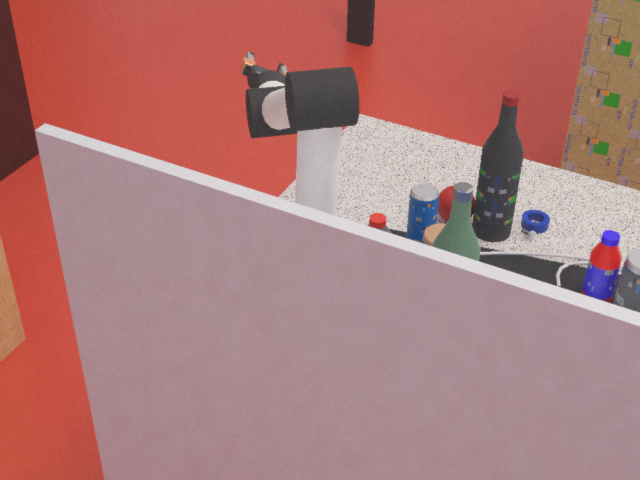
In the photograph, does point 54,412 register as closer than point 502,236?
No

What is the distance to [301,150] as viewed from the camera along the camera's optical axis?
143.4cm

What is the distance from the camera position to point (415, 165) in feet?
6.76

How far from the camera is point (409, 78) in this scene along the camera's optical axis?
3.79 metres

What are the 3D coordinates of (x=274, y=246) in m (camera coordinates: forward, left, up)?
(1.160, 0.054, -0.008)

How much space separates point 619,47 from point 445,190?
1.02 metres

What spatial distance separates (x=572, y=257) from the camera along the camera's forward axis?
1.81 meters

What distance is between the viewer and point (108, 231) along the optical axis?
4.256 ft

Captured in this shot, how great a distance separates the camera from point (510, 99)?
1.69 m

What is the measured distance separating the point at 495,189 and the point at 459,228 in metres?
0.31

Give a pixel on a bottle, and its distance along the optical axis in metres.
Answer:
[603, 267], 1.658 metres

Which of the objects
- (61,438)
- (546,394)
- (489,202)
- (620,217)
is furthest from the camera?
(61,438)

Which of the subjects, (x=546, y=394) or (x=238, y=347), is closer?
(x=546, y=394)

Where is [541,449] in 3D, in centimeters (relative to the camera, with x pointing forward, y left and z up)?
(113.6, -26.0, -24.6)

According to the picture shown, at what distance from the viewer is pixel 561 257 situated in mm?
1816

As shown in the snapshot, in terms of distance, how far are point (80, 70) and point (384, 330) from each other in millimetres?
2952

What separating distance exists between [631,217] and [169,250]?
105.0 cm

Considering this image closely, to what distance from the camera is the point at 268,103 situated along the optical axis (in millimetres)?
1577
